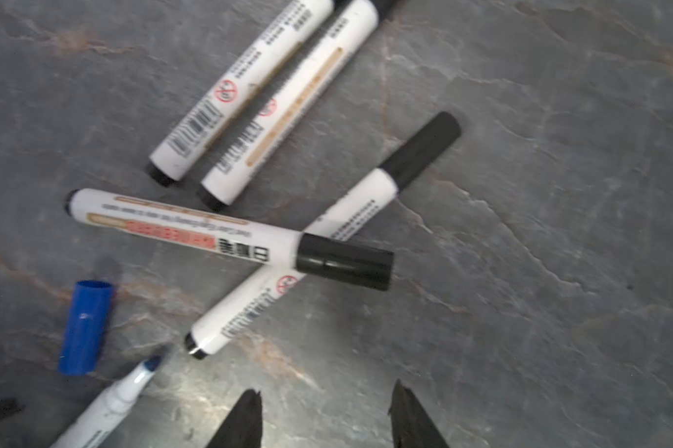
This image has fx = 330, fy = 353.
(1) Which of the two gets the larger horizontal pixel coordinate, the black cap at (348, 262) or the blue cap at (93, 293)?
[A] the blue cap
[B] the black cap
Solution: [B] the black cap
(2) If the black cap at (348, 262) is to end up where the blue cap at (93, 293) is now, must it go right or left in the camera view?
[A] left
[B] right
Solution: [A] left
